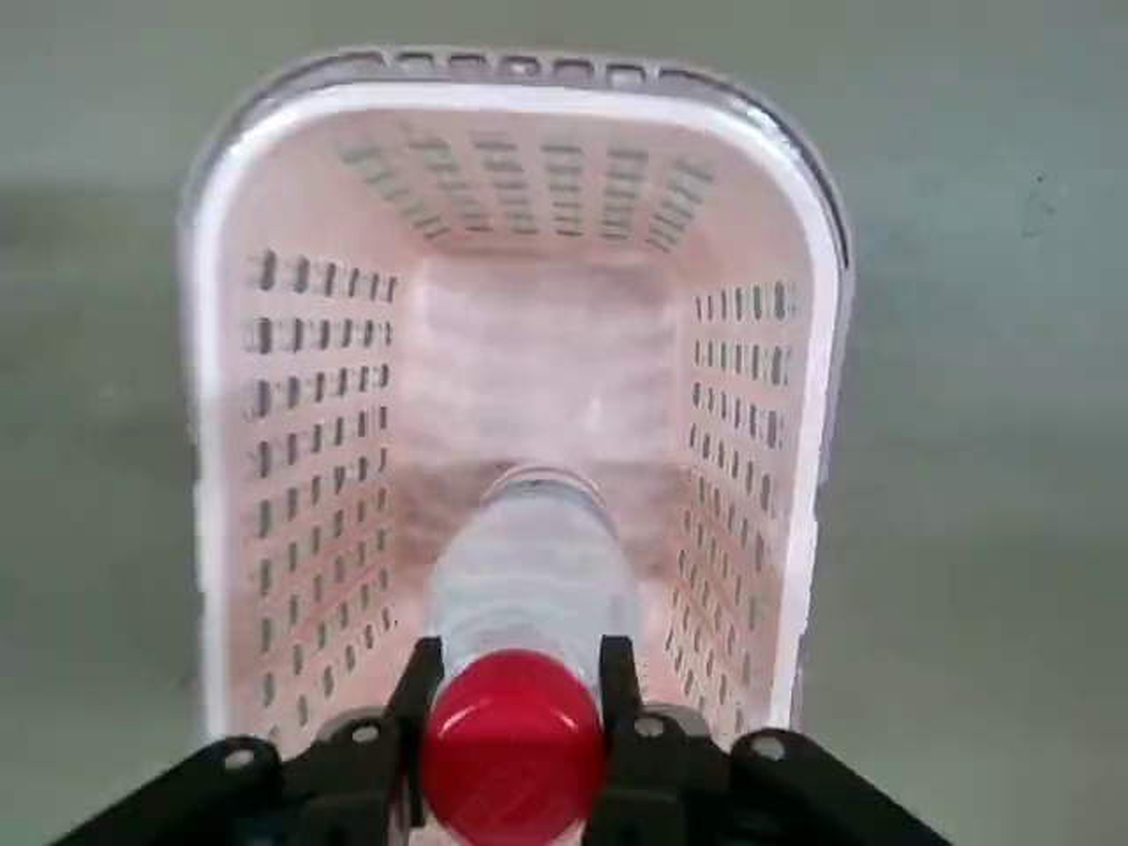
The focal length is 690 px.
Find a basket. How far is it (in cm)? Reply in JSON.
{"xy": [467, 265], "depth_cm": 32.2}
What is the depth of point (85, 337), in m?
0.37
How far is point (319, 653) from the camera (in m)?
0.27
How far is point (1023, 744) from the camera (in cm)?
39.3
